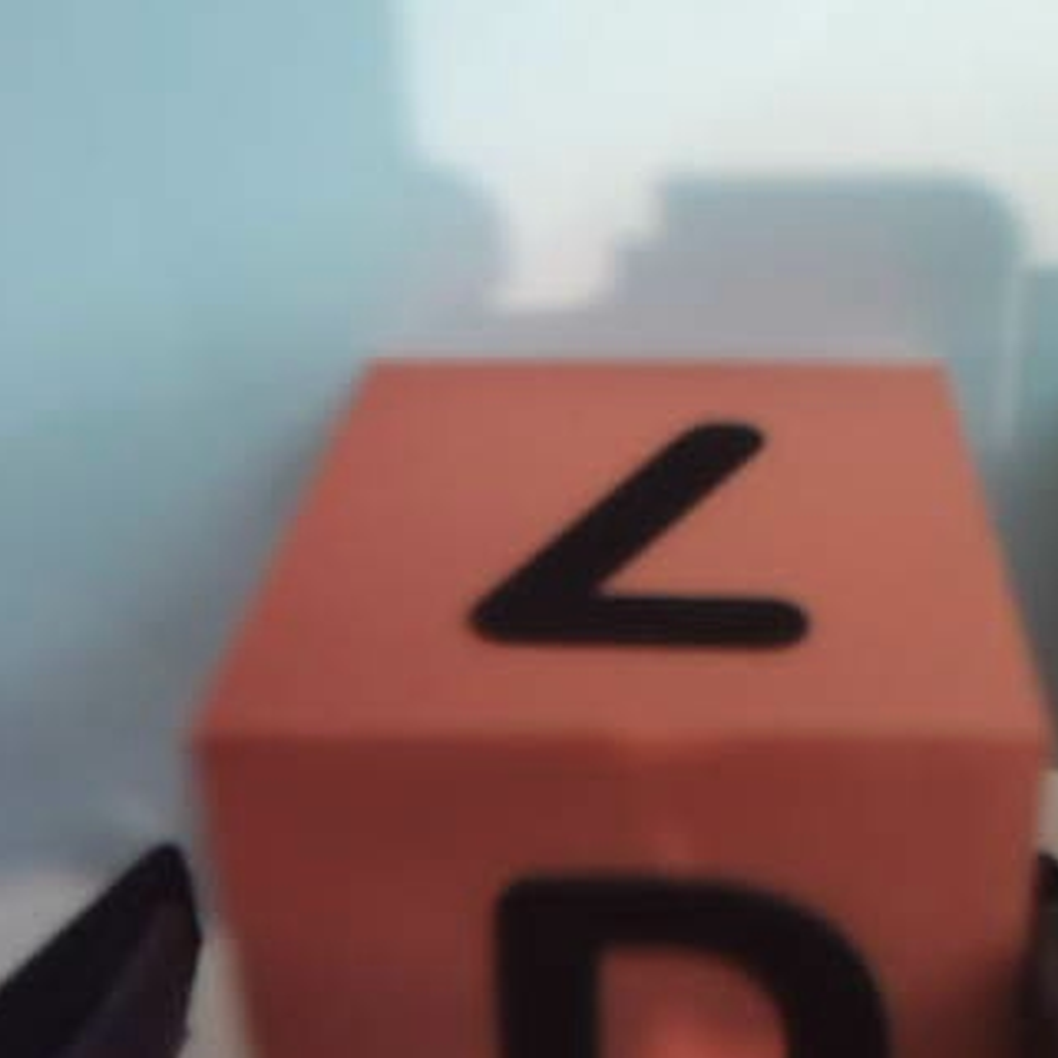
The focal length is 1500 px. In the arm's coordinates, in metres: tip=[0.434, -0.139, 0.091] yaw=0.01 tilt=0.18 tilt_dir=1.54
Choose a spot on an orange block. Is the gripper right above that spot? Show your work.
Orange block: at (623, 715)
Spot straight below the gripper: (602, 909)
Offset right in the image ≈ 0.001 m
Offset up in the image ≈ 0.018 m
Image right, in the arm's axes = (cos(yaw), sin(yaw)) = (cos(0.01), sin(0.01)) = (1.000, 0.010)
Image up, in the arm's axes = (-sin(yaw), cos(yaw)) = (-0.010, 1.000)
Move = offset right × image right + offset up × image up = 0.001 × (1.000, 0.010) + 0.018 × (-0.010, 1.000) = (0.001, 0.018) m
Target = tip + move = (0.434, -0.139) + (0.001, 0.018) = (0.435, -0.121) m
Length of the move = √(0.001² + 0.018²) = 0.018 m
Lined up (within 0.02 m)? 0.018 < 0.02, so yes
